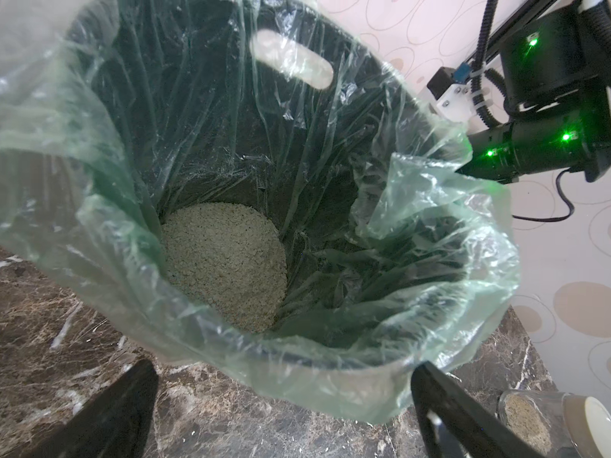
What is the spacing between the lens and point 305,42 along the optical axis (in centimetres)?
17.9

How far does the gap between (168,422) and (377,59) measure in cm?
34.3

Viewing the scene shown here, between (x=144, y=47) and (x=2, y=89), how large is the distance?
0.069 m

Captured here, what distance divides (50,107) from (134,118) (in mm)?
72

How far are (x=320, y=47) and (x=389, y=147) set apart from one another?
8.2 centimetres

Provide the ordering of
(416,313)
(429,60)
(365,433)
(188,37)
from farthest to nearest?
1. (429,60)
2. (365,433)
3. (188,37)
4. (416,313)

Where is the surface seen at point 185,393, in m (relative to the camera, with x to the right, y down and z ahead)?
(-0.124, 0.159, 0.254)

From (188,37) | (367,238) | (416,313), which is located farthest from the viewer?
(367,238)

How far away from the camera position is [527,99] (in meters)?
0.254

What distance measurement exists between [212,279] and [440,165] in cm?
24.2

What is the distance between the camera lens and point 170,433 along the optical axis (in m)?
0.236

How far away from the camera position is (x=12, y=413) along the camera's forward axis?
19.0 centimetres

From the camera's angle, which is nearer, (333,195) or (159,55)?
(159,55)

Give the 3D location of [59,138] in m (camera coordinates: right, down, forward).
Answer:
(-0.073, -0.025, 0.070)

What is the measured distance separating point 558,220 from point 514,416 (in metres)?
0.381

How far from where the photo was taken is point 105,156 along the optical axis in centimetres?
8.1

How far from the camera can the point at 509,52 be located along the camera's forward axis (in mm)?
253

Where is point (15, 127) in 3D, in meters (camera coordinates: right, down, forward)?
(-0.085, -0.028, 0.067)

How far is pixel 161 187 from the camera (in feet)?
0.672

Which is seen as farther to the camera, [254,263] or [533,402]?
[533,402]

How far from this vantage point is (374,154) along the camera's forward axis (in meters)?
0.202

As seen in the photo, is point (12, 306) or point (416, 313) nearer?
point (416, 313)

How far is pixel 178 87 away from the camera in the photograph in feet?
0.526
